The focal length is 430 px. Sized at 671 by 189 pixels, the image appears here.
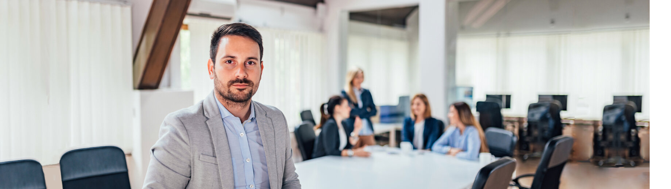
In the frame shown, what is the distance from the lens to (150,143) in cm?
425

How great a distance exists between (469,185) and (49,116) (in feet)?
11.8

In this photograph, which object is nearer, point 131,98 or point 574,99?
point 131,98

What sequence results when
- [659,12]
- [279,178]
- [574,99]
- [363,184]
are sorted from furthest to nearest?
1. [574,99]
2. [363,184]
3. [279,178]
4. [659,12]

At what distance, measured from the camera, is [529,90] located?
5398 mm

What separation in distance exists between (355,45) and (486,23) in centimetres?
209

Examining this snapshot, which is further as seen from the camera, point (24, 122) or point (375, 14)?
point (375, 14)

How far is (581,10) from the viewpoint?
16.4 ft

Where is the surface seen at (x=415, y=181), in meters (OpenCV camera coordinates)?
(0.55, 0.60, 2.96)

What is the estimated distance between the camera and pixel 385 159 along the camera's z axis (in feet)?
12.2

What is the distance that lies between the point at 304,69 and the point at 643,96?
4.36m

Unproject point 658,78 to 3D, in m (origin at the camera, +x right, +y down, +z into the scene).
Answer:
(0.93, -0.05, 1.23)

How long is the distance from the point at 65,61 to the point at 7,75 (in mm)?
451

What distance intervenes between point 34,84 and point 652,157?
4.31 meters

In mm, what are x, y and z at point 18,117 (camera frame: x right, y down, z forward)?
(-2695, 196, 3660)

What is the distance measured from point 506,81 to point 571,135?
996mm

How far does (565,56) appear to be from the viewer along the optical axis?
517 cm

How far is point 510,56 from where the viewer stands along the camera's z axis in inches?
217

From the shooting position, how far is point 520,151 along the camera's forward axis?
5578 millimetres

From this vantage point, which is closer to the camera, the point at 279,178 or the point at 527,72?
the point at 279,178

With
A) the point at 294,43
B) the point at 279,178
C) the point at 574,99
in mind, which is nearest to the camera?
the point at 279,178

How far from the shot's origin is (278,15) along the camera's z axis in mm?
6312

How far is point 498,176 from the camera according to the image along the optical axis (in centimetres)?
212
